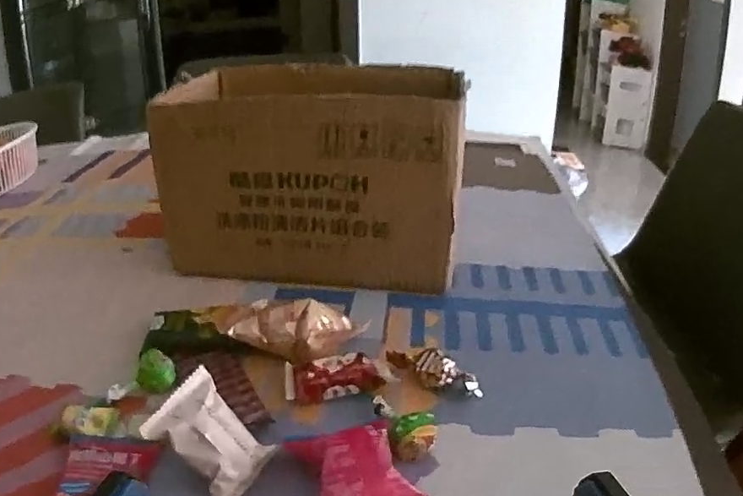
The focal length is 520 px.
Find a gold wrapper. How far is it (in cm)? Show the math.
Pixel: (303, 331)
Opposite edges: (273, 353), (294, 301)
Span in pixels = √((294 − 273)² + (353 − 301)²) = 56 px
Physical span ≈ 3.6 cm
Distance = focal length × physical span ÷ span in pixels = 520 × 3.6 ÷ 56 = 33.4 cm
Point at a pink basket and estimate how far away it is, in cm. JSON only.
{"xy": [8, 160], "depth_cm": 64.4}
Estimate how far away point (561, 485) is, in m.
0.254
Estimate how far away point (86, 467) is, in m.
0.245
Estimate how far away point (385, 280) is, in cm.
40.0
